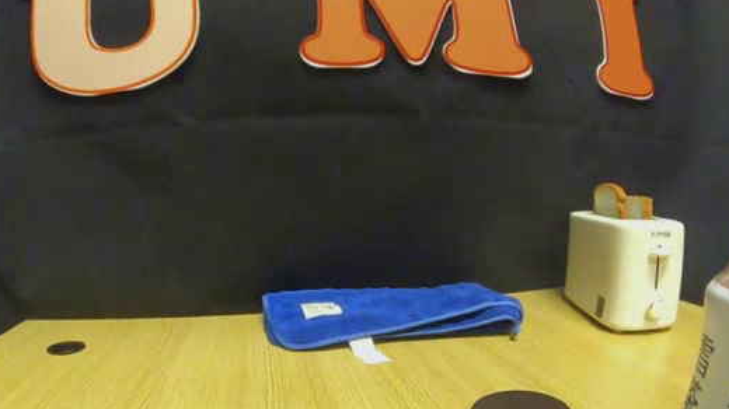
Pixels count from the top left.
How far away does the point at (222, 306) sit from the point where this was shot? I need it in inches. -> It's about 25.1 in away.
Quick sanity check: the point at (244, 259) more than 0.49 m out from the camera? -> yes
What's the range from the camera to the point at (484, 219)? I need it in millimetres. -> It's roughly 688 mm from the lens.
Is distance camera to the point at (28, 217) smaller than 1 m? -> yes
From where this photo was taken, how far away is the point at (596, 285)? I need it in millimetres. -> Somewhere near 587 mm.
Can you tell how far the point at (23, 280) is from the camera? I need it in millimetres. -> It's roughly 532 mm from the lens.
